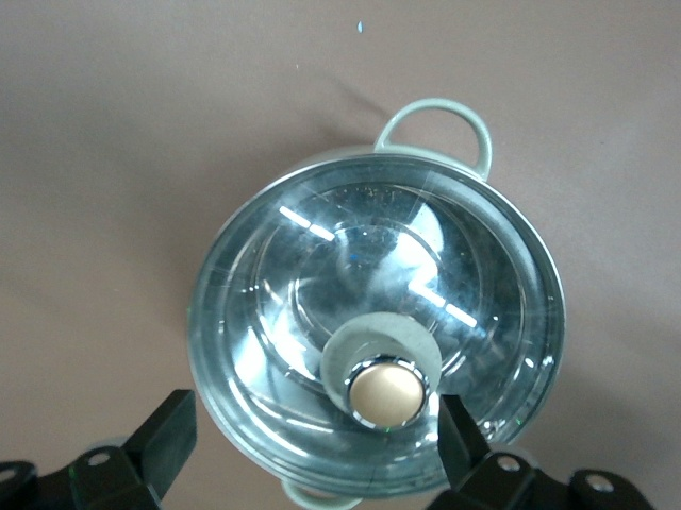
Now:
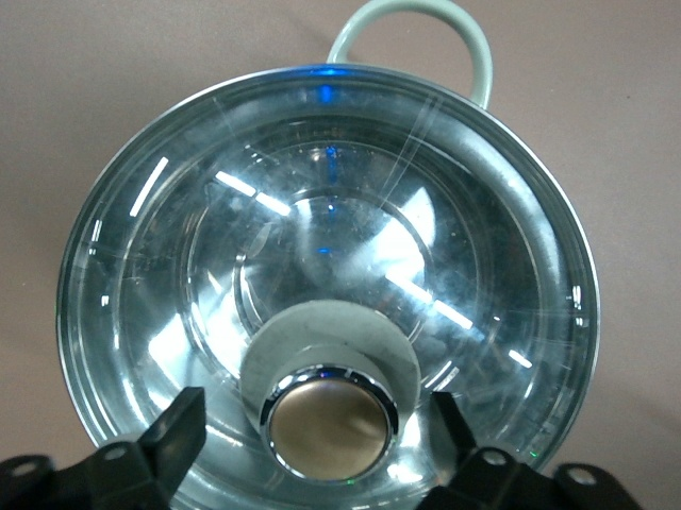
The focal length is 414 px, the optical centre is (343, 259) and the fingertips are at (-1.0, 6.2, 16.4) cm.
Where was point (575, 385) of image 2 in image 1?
[548, 367]
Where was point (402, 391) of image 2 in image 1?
[430, 371]
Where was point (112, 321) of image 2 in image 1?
[218, 322]
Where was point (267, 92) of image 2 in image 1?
[338, 168]
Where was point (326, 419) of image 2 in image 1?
[384, 388]
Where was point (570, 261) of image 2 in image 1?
[545, 281]
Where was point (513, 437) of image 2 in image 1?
[506, 406]
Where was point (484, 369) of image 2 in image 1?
[485, 357]
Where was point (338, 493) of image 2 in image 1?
[385, 451]
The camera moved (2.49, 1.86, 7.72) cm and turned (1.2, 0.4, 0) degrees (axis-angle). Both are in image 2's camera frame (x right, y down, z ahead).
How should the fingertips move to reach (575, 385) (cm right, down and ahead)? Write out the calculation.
Same point in image 1: (548, 367)
Lens distortion: small
Without the rotation = (548, 367) rotated by (-1.2, -0.4, 0) degrees = (546, 376)
Disparity in x = 546 − 575 = -29 px
Pixels from centre = 546 − 343 = 203 px
Depth = (focal length × move right − pixels from centre × move ahead) / disparity = (414 × 2.49 − 203 × 7.72) / (-29) = (1030.86 − 1567.16) / (-29) = -536.3 / (-29) = 18.5 cm
Right of the camera = (x − centre x) × depth / focal length = (575 − 343) × 18.5 / 414 = 10.4 cm
Down from the camera = (y − centre y) × depth / focal length = (385 − 259) × 18.5 / 414 = 5.6 cm
Offset = (right, down, depth) − fingertips = (10.4, 5.6, 18.5) − (-1.0, 6.2, 16.4) = (11.4, -0.6, 2.1) cm
Between the fingers? no
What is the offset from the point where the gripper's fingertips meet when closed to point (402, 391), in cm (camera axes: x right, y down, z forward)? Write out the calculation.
Same point in image 1: (430, 371)
Lens distortion: small
Without the rotation = (430, 371) rotated by (-1.2, -0.4, 0) degrees = (427, 380)
Disparity in x = 427 − 402 = 25 px
Pixels from centre = 427 − 343 = 84 px
Depth = (focal length × move right − pixels from centre × move ahead) / disparity = (414 × 2.49 − 84 × 7.72) / 25 = (1030.86 − 648.48) / 25 = 382.38 / 25 = 15.3 cm
Right of the camera = (x − centre x) × depth / focal length = (402 − 343) × 15.3 / 414 = 2.2 cm
Down from the camera = (y − centre y) × depth / focal length = (391 − 259) × 15.3 / 414 = 4.9 cm
Offset = (right, down, depth) − fingertips = (2.2, 4.9, 15.3) − (-1.0, 6.2, 16.4) = (3.2, -1.3, -1.1) cm
Between the fingers? maybe
